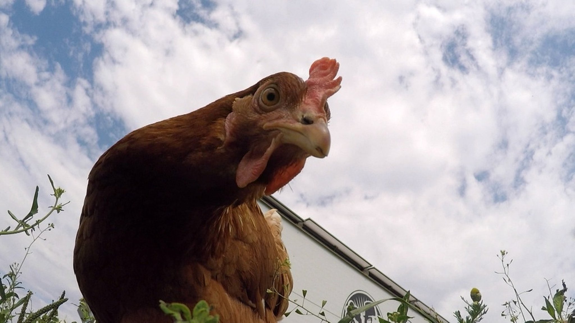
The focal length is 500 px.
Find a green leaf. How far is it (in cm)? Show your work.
Pixel: (363, 308)
Edge pixels: (346, 316), (385, 299)
Size in pixels = √((385 − 346)² + (316 − 299)²) = 43 px
Actual size ≈ 2.5 cm
Distance = focal length × actual size / size in pixels = 500 × 2.5 / 43 = 29.1 cm
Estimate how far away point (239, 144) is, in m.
0.44
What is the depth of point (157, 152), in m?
0.45
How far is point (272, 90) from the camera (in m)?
0.45
